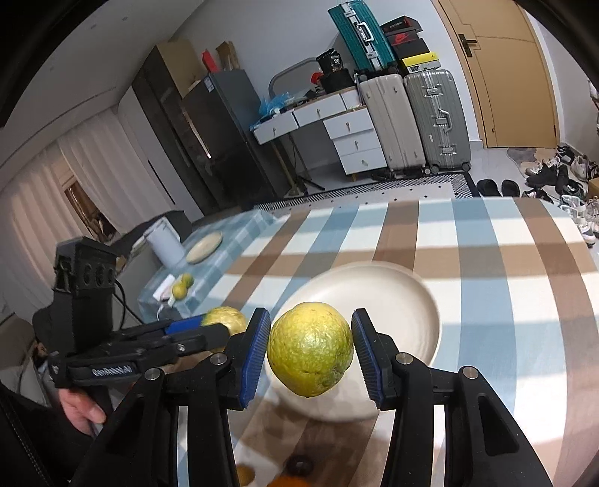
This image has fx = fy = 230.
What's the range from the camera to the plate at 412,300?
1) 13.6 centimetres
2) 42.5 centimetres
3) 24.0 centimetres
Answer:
3) 24.0 centimetres
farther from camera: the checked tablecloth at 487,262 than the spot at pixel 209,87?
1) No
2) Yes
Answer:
1) No
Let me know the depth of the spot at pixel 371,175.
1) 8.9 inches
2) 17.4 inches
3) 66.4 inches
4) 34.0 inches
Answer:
3) 66.4 inches
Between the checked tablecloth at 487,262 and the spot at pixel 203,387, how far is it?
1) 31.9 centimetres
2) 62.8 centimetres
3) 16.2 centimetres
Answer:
1) 31.9 centimetres
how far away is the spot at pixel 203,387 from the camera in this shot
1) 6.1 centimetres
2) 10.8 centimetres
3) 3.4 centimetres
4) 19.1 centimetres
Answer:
1) 6.1 centimetres
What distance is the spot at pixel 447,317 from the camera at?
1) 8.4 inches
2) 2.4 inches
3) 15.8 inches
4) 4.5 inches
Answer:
1) 8.4 inches
